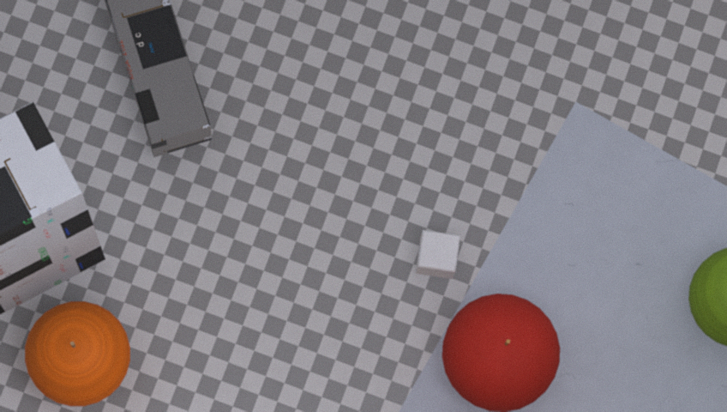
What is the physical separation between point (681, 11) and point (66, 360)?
1.615 feet

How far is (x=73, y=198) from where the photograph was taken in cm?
131.5

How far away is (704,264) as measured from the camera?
148.1 centimetres

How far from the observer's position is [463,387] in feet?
4.752

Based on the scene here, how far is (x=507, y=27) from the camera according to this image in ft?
5.102

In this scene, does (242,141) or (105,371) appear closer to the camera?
(105,371)

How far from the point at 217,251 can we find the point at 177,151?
75 mm

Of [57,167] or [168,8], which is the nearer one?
[57,167]

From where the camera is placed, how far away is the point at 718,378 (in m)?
1.506

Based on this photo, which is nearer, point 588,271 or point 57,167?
point 57,167

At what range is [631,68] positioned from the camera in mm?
1552

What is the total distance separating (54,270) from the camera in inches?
57.43

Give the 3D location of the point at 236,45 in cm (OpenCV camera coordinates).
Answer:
(-8.8, -11.0, 154.4)

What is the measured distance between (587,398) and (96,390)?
12.89 inches

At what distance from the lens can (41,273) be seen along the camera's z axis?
1.447 m

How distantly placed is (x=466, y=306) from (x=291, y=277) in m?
0.126

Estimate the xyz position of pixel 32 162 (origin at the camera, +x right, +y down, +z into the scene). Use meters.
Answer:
(-0.195, -0.025, 1.316)
